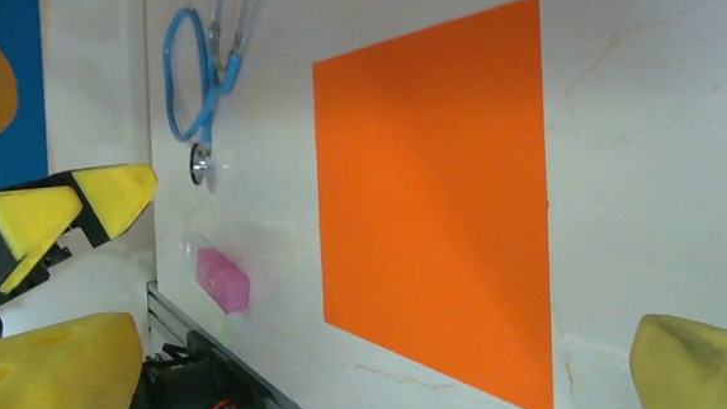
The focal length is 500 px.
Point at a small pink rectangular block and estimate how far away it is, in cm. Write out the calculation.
Location: (221, 277)
Edge pixels: (207, 294), (236, 266)
Apparent size = √((236 - 207)² + (294 - 266)²) = 40 px
Real size ≈ 4.2 cm
Distance = focal length × real size / apparent size = 500 × 4.2 / 40 = 52.5 cm
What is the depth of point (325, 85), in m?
0.365
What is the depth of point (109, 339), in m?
0.086
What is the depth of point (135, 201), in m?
0.368
